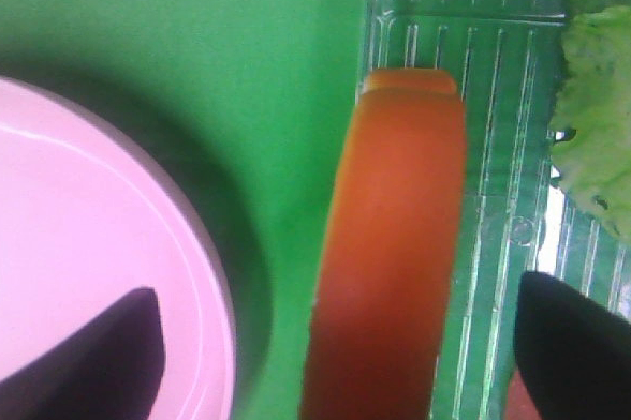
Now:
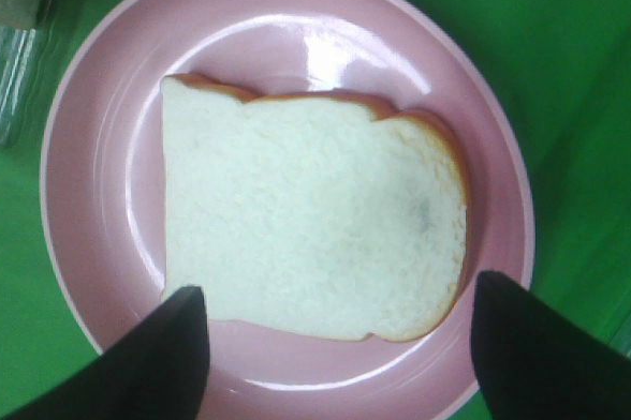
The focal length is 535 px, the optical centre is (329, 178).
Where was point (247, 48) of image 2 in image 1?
out of view
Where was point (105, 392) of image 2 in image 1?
on the gripper
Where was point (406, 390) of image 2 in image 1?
out of view
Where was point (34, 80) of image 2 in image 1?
out of view
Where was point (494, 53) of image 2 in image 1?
[125, 77]
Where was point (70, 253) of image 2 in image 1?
out of view
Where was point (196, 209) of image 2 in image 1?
out of view
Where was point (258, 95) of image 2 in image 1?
out of view
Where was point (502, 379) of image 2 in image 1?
on the gripper
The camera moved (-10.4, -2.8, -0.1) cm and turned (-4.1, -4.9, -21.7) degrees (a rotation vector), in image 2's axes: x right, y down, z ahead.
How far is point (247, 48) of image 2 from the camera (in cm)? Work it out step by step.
Same point in image 1: out of view, so can't triangulate
Depth ≈ 23.0 cm
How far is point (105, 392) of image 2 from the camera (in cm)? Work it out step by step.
Same point in image 1: it moves with the camera, so can't triangulate
Depth ≈ 7.7 cm
